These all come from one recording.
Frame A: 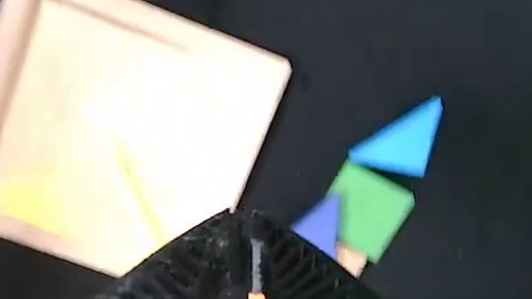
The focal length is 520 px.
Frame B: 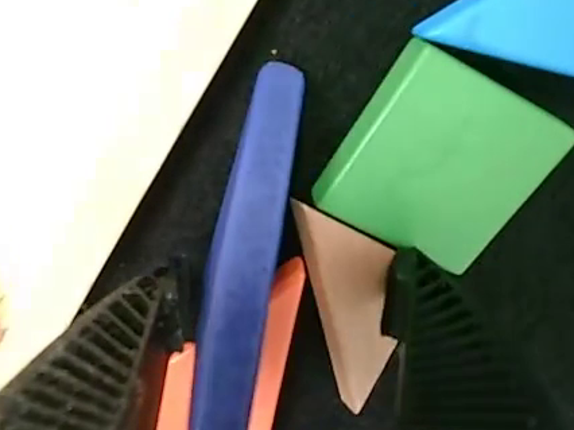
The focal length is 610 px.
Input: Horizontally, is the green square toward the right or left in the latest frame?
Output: right
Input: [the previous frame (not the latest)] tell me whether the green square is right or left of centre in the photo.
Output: right
